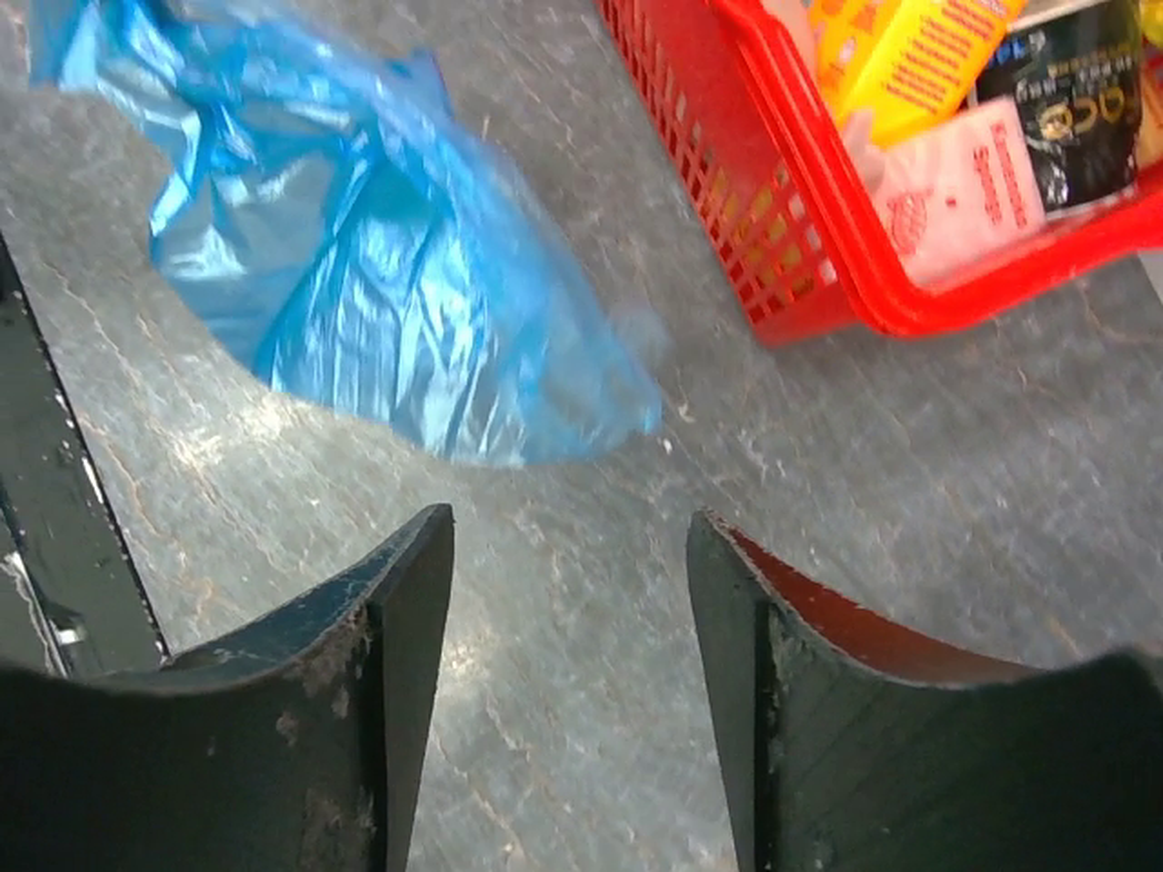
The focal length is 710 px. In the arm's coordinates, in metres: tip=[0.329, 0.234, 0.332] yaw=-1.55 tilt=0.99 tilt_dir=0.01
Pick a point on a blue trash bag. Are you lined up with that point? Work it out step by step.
Blue trash bag: pixel (373, 262)
Going straight down, the gripper lands at: (564, 514)
Error right in the picture ≈ -0.045 m
Error up in the picture ≈ 0.061 m
Picture right, in the arm's axes = (cos(yaw), sin(yaw)) = (cos(-1.55), sin(-1.55)) = (0.021, -1.000)
Picture up, in the arm's axes = (-sin(yaw), cos(yaw)) = (1.000, 0.021)
Move = error right × picture right + error up × picture up = -0.045 × (0.021, -1.000) + 0.061 × (1.000, 0.021) = (0.060, 0.046) m
Goal = tip + move = (0.329, 0.234) + (0.060, 0.046) = (0.389, 0.280) m
Distance to move = √(0.060² + 0.046²) = 0.076 m
Lined up (within 0.02 m)? 0.076 ≥ 0.02, so no
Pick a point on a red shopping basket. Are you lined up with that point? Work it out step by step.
Red shopping basket: pixel (745, 126)
Going straight down, the gripper lands at: (564, 514)
Error right in the picture ≈ 0.082 m
Error up in the picture ≈ 0.170 m
Picture right, in the arm's axes = (cos(yaw), sin(yaw)) = (cos(-1.55), sin(-1.55)) = (0.021, -1.000)
Picture up, in the arm's axes = (-sin(yaw), cos(yaw)) = (1.000, 0.021)
Move = error right × picture right + error up × picture up = 0.082 × (0.021, -1.000) + 0.170 × (1.000, 0.021) = (0.172, -0.078) m
Goal = tip + move = (0.329, 0.234) + (0.172, -0.078) = (0.501, 0.156) m
Distance to move = √(0.172² + (-0.078)²) = 0.189 m
Lined up (within 0.02 m)? 0.189 ≥ 0.02, so no
